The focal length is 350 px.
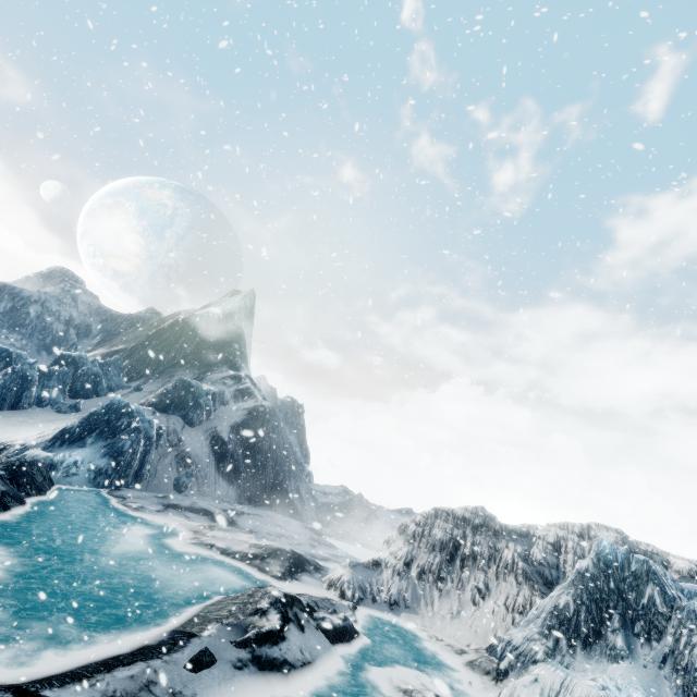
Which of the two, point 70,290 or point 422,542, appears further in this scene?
point 70,290

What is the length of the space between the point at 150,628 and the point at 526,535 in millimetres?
17867

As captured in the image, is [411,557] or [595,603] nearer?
[595,603]

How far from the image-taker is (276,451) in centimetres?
3816

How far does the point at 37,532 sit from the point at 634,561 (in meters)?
23.9

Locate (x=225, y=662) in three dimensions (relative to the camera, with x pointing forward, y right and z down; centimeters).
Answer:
(768, -270, 693)

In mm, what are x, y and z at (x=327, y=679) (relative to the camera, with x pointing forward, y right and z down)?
(8734, -532, 8284)

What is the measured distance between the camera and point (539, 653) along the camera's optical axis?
1159 centimetres

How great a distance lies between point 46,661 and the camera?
6664 millimetres

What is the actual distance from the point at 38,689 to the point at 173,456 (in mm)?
27113

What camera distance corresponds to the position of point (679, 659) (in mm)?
11023

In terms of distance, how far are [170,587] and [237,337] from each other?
48.1 metres

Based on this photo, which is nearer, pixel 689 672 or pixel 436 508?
pixel 689 672

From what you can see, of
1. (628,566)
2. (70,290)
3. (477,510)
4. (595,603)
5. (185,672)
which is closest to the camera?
(185,672)

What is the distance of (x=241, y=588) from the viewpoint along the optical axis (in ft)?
43.4

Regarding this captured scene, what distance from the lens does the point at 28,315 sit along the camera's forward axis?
2625 inches

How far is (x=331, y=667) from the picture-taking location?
30.4ft

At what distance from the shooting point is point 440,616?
14812 millimetres

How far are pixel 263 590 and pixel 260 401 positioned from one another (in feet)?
114

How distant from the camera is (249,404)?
43.4m

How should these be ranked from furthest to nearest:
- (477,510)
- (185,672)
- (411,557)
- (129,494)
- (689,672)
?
(129,494)
(477,510)
(411,557)
(689,672)
(185,672)

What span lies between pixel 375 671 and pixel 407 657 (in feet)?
8.52

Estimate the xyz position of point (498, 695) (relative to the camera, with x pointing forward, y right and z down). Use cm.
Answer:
(973, 418, 969)
